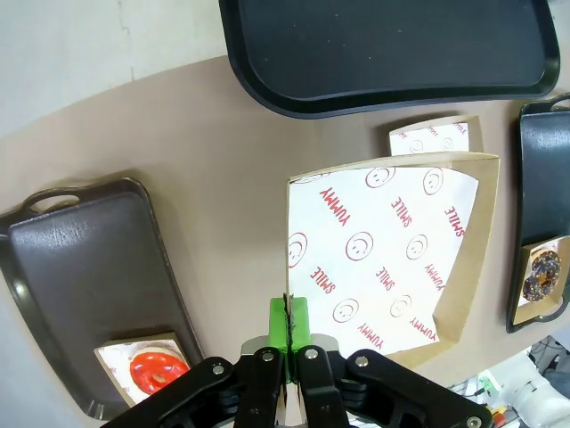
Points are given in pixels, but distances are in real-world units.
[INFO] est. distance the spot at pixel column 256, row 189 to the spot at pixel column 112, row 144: 18.0 cm
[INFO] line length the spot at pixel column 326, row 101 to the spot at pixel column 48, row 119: 34.3 cm
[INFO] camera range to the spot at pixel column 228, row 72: 32.4 cm
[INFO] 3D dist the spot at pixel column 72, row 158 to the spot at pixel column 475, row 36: 53.2 cm
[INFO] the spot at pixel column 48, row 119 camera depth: 31.6 cm
